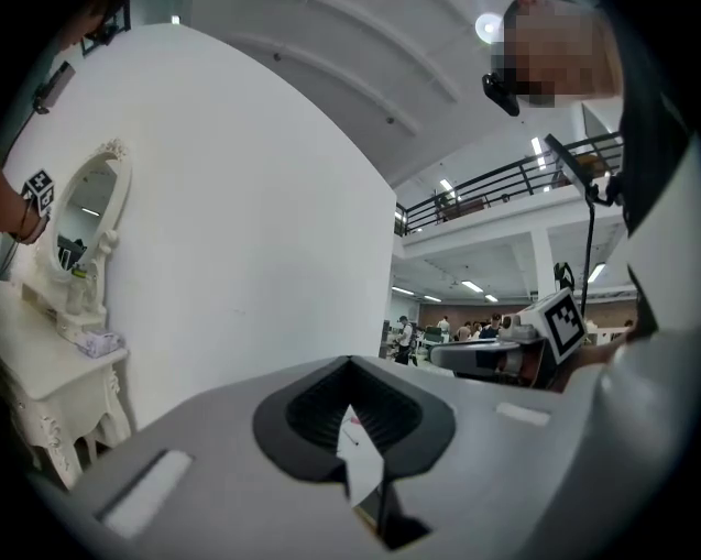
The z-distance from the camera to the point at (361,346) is 90.0 cm.
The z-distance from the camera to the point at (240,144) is 60.9 cm.
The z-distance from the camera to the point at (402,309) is 537.9 cm.
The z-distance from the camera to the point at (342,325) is 84.4 cm.
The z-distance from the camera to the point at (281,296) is 69.3 cm.
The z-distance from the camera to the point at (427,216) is 317.8 cm.
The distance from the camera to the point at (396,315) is 523.3 cm.
